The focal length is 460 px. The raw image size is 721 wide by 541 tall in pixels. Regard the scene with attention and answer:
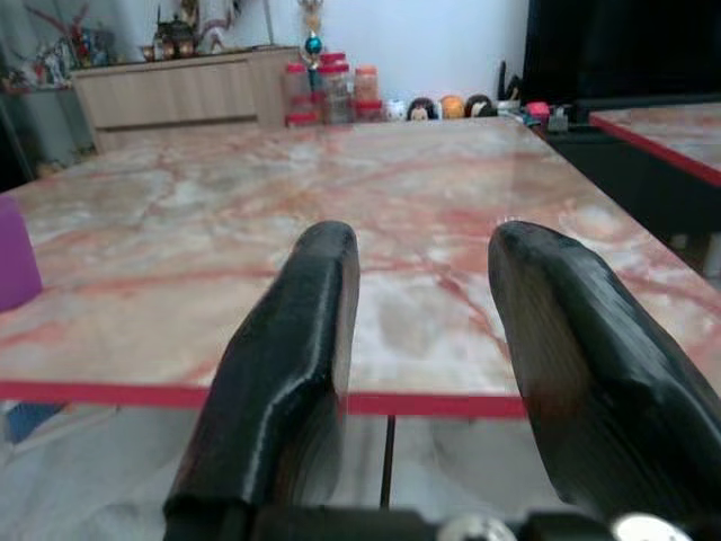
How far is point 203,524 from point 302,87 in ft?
5.244

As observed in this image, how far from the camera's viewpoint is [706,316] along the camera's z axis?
0.926 ft

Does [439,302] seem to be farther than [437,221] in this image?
No

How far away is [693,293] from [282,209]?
39.8 cm

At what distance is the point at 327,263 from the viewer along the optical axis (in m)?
0.075

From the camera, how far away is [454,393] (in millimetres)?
238

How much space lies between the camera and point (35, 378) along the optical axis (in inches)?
11.13

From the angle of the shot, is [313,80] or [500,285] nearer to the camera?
[500,285]

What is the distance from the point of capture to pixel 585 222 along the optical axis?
0.429 metres

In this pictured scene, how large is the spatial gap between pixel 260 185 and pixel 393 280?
0.347 meters

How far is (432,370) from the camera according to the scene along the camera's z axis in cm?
25.7

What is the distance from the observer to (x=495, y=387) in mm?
240

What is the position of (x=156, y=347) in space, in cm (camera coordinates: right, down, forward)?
(-13.5, 5.5, 30.0)

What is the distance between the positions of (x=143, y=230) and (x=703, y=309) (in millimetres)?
517

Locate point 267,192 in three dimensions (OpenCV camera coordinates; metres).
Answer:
(-0.122, -0.096, 0.597)

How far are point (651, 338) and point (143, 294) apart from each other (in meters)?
0.374

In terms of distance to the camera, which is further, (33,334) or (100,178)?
(100,178)

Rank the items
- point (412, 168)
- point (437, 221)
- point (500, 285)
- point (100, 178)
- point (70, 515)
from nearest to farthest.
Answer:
point (500, 285), point (437, 221), point (412, 168), point (100, 178), point (70, 515)

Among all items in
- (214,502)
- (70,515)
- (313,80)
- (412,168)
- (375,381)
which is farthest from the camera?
(313,80)

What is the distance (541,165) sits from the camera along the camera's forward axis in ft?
2.033

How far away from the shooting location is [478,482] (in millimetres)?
965

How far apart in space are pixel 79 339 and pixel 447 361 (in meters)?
0.254

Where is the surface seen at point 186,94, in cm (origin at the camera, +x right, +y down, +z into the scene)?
(-50.0, -49.2, 130.0)
